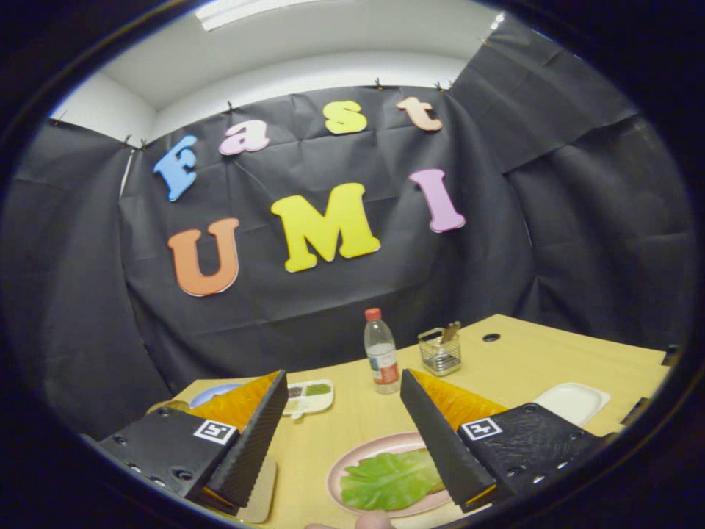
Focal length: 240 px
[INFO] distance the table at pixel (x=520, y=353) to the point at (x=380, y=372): 36.6 centimetres
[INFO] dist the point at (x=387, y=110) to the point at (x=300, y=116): 42.9 centimetres
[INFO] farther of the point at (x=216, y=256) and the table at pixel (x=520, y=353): the point at (x=216, y=256)
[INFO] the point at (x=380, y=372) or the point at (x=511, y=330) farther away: the point at (x=511, y=330)
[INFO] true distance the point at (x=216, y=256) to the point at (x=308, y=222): 38.1 centimetres
